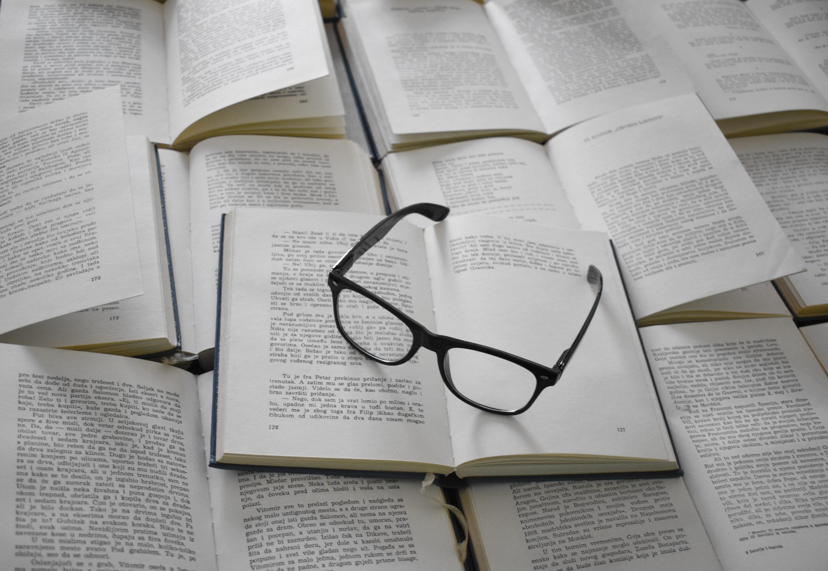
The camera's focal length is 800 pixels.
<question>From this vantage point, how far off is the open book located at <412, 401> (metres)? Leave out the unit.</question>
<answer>0.439</answer>
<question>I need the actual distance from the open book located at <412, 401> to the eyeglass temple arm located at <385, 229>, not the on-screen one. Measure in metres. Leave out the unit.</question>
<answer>0.108</answer>
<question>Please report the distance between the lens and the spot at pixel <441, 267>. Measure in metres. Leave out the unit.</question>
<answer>0.489</answer>
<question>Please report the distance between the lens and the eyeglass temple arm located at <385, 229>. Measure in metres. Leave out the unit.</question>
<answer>0.484</answer>
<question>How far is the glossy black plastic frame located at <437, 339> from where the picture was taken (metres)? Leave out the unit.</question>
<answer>0.431</answer>
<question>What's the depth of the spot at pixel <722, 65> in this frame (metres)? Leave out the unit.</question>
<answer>0.610</answer>
